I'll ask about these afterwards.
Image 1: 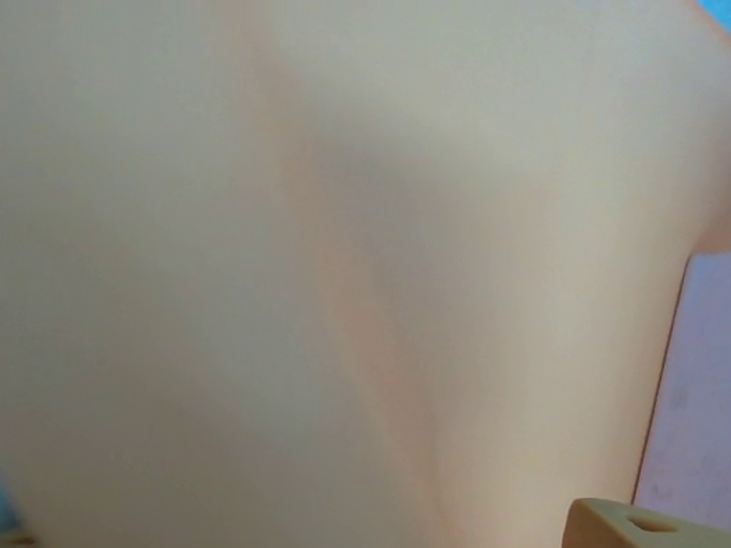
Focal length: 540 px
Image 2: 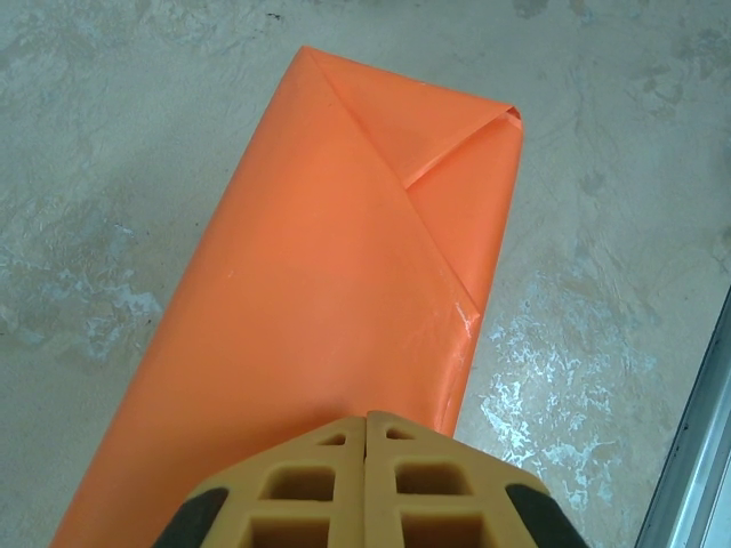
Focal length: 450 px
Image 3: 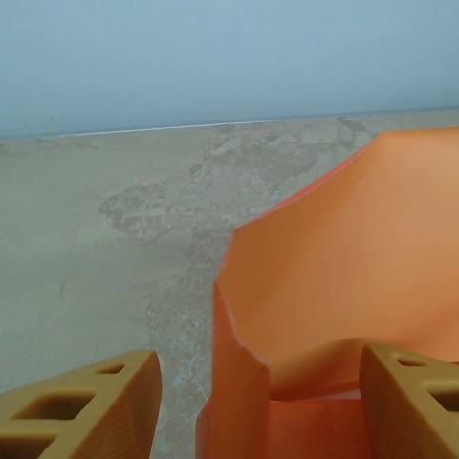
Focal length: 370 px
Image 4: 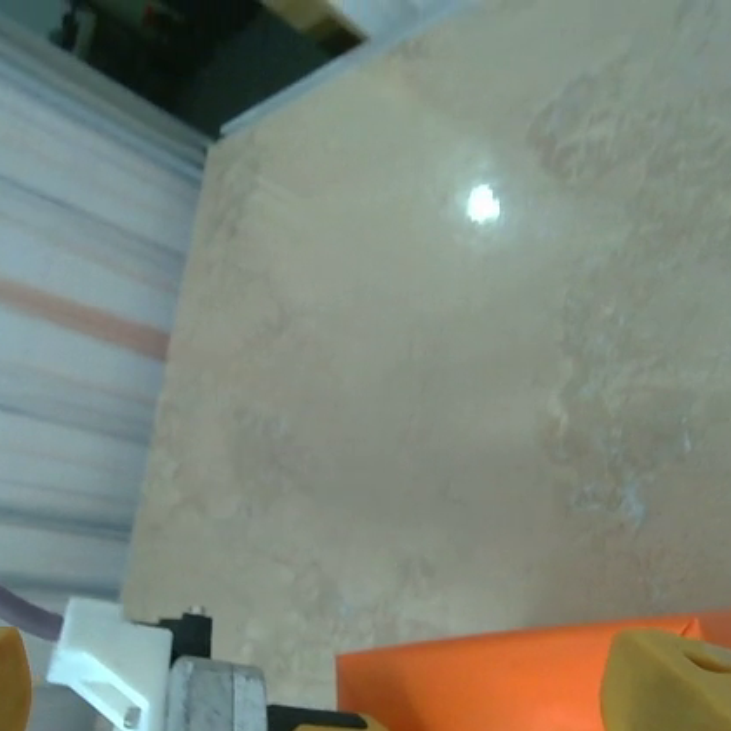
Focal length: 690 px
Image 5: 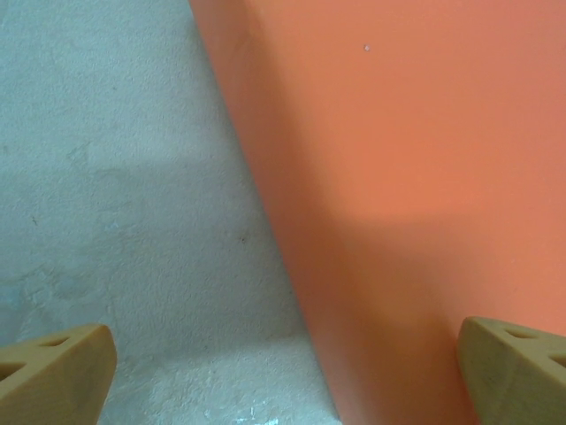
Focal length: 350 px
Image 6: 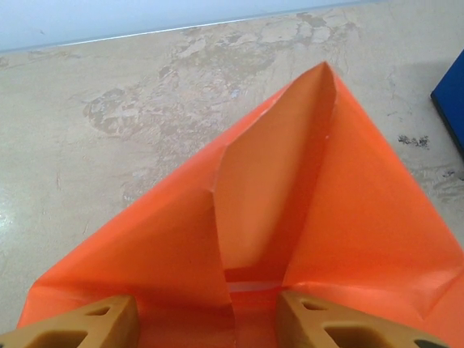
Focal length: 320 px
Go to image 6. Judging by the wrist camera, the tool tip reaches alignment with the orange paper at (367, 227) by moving up.
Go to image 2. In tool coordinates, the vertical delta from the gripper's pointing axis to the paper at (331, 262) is 29 millimeters up.
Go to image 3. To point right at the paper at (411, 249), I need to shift 38 millimeters to the right and 27 millimeters up.
